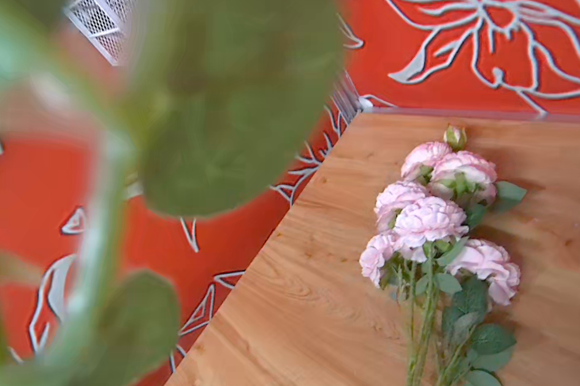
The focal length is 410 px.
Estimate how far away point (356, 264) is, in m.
0.59
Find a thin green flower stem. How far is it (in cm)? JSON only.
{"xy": [417, 358], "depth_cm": 46.0}
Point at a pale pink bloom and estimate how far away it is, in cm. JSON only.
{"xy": [482, 258], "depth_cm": 42.7}
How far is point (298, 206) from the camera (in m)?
0.74
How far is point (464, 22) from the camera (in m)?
0.54
